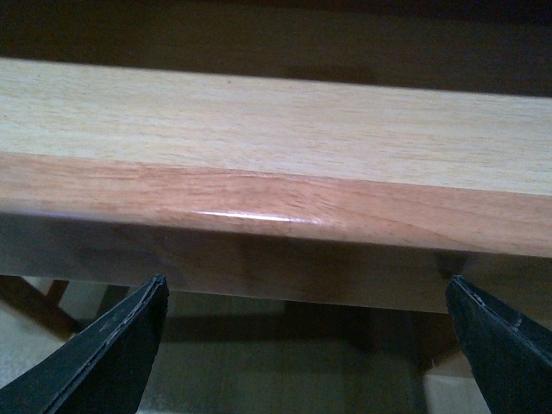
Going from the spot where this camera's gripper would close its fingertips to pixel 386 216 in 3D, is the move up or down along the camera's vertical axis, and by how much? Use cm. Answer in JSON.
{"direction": "up", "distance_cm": 2.1}

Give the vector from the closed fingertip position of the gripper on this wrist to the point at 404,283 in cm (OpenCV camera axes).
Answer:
(3.2, 0.0, 0.7)

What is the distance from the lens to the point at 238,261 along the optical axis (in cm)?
10.6

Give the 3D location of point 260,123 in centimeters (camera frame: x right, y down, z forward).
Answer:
(-0.7, -3.7, 14.7)

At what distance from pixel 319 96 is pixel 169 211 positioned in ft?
0.321

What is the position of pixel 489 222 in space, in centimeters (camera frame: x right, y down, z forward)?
(5.9, 0.3, 9.5)

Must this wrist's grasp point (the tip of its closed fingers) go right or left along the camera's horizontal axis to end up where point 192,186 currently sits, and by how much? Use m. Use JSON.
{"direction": "left", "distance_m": 0.032}

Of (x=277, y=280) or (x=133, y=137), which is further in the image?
(x=133, y=137)

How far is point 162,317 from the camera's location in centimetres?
9.7

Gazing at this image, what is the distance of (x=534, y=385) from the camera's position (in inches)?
2.82

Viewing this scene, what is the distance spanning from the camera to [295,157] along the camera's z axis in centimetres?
13.4

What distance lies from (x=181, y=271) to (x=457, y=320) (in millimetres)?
85

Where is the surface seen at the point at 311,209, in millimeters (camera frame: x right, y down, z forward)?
(10, -1, 96)

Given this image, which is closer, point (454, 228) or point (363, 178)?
point (454, 228)

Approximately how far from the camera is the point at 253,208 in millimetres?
96

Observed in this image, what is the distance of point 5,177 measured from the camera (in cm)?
10.1

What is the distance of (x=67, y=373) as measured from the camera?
0.210 feet

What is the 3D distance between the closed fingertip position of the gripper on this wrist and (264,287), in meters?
0.022

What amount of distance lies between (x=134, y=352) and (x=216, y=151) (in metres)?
0.079

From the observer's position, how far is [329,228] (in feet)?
0.304

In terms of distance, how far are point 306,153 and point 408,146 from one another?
43 mm

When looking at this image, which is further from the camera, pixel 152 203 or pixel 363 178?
pixel 363 178

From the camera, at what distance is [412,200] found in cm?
9.9

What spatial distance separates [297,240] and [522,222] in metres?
0.063
